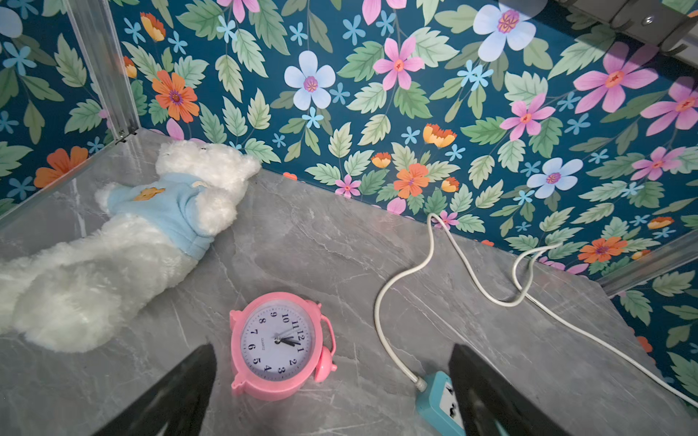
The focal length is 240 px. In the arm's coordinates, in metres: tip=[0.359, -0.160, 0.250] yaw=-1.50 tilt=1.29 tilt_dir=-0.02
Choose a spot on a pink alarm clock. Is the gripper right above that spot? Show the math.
Pink alarm clock: at (277, 340)
Where the gripper would land: below the picture
Error right in the picture ≈ -0.008 m
Error up in the picture ≈ 0.077 m
Picture right, in the arm's axes = (cos(yaw), sin(yaw)) = (cos(-1.50), sin(-1.50)) = (0.071, -0.997)
Picture up, in the arm's axes = (-sin(yaw), cos(yaw)) = (0.997, 0.071)
Move = error right × picture right + error up × picture up = -0.008 × (0.071, -0.997) + 0.077 × (0.997, 0.071) = (0.076, 0.013) m
Goal = tip + move = (0.359, -0.160) + (0.076, 0.013) = (0.435, -0.147) m
Length of the move = √(0.076² + 0.013²) = 0.077 m
Lined up (within 0.02 m)? 0.077 ≥ 0.02, so no
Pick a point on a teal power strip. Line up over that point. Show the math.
Teal power strip: at (434, 404)
Where the gripper would land: below the picture
Error right in the picture ≈ 0.190 m
Error up in the picture ≈ 0.033 m
Picture right, in the arm's axes = (cos(yaw), sin(yaw)) = (cos(-1.50), sin(-1.50)) = (0.071, -0.997)
Picture up, in the arm's axes = (-sin(yaw), cos(yaw)) = (0.997, 0.071)
Move = error right × picture right + error up × picture up = 0.190 × (0.071, -0.997) + 0.033 × (0.997, 0.071) = (0.046, -0.187) m
Goal = tip + move = (0.359, -0.160) + (0.046, -0.187) = (0.405, -0.347) m
Length of the move = √(0.046² + (-0.187)²) = 0.193 m
Lined up before the move (within 0.02 m)? 0.193 ≥ 0.02, so no
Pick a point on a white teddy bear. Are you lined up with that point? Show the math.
White teddy bear: at (132, 234)
Where the gripper would land: below the picture
Error right in the picture ≈ -0.178 m
Error up in the picture ≈ 0.140 m
Picture right, in the arm's axes = (cos(yaw), sin(yaw)) = (cos(-1.50), sin(-1.50)) = (0.071, -0.997)
Picture up, in the arm's axes = (-sin(yaw), cos(yaw)) = (0.997, 0.071)
Move = error right × picture right + error up × picture up = -0.178 × (0.071, -0.997) + 0.140 × (0.997, 0.071) = (0.127, 0.187) m
Goal = tip + move = (0.359, -0.160) + (0.127, 0.187) = (0.486, 0.027) m
Length of the move = √(0.127² + 0.187²) = 0.226 m
Lined up (within 0.02 m)? 0.226 ≥ 0.02, so no
